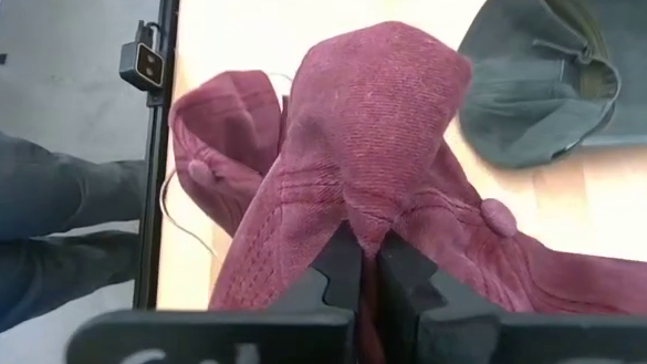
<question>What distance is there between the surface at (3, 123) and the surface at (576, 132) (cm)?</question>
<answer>Around 251.2 centimetres.</answer>
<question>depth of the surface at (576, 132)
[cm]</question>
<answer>Around 31.0 centimetres.</answer>
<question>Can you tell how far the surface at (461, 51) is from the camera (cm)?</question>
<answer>Around 39.4 centimetres.</answer>
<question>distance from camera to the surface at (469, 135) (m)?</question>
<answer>Around 0.375 metres.</answer>
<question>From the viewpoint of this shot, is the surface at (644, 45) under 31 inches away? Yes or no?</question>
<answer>Yes.</answer>
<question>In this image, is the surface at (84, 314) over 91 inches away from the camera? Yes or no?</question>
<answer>No.</answer>
